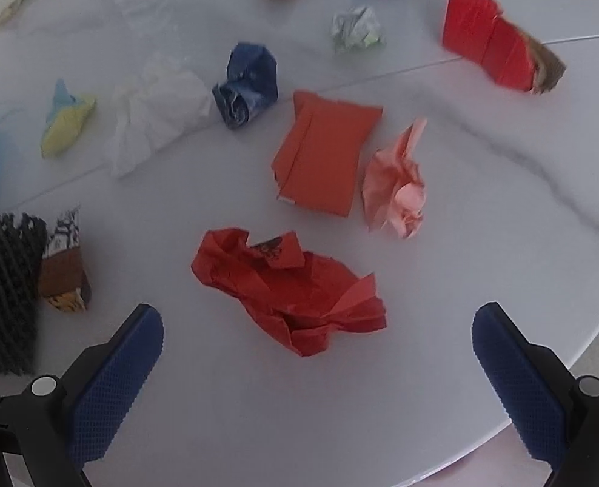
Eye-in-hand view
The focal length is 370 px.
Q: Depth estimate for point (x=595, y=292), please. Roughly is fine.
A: The distance between the lens and point (x=595, y=292) is 17 centimeters.
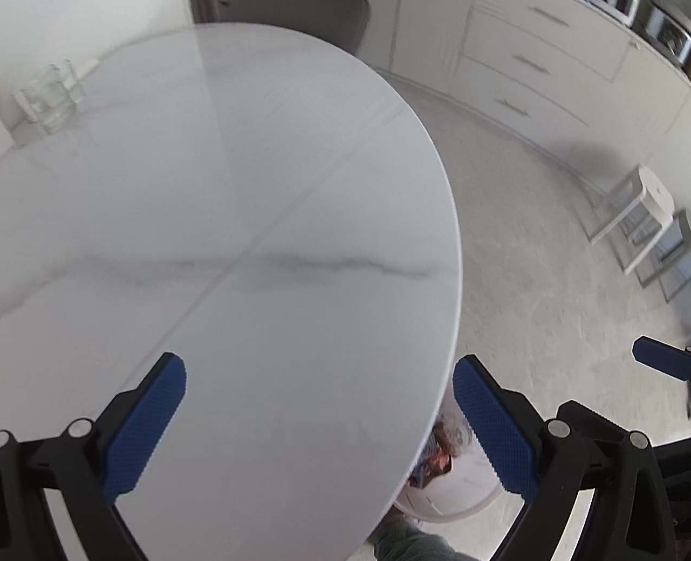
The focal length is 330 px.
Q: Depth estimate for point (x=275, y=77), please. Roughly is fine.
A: The distance between the lens and point (x=275, y=77) is 47 centimeters.
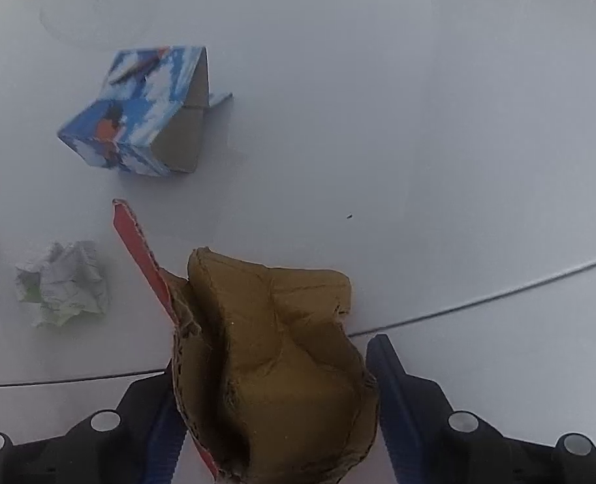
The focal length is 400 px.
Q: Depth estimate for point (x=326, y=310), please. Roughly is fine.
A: The distance between the lens and point (x=326, y=310) is 11 centimeters.
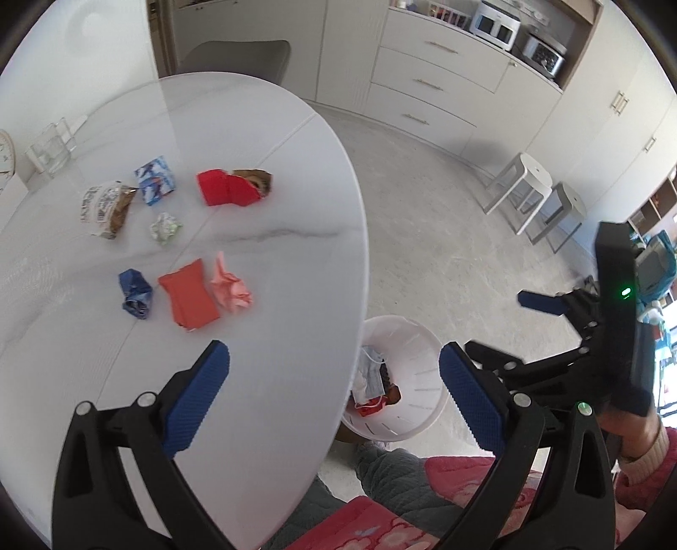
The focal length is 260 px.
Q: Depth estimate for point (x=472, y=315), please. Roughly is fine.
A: The distance between the lens and point (x=472, y=315) is 111 centimeters.
